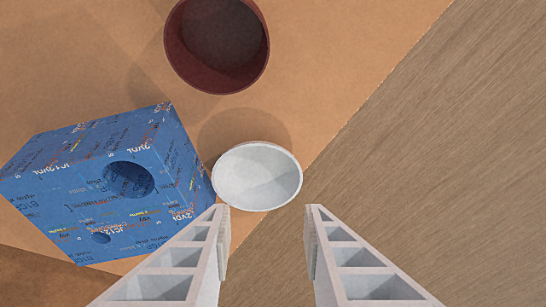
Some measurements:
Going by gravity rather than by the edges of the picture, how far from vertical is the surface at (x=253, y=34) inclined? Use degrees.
90 deg

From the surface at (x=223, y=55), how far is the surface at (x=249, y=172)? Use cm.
13.4 cm

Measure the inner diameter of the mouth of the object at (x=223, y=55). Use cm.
7.3 cm

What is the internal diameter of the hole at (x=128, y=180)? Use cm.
4.3 cm

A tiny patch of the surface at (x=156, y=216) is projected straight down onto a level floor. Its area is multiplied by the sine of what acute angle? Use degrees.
90 deg

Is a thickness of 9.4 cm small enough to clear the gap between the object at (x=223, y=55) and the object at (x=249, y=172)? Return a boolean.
False

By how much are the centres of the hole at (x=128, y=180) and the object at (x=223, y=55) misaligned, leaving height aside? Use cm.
13.1 cm

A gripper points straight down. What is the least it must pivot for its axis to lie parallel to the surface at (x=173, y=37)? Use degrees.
5 deg

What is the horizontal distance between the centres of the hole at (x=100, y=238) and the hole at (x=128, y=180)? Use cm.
8.8 cm

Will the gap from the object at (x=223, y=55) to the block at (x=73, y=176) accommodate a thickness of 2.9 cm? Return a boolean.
True

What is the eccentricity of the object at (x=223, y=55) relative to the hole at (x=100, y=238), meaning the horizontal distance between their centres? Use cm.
21.8 cm

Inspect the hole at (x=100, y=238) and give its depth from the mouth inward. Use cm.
0.9 cm

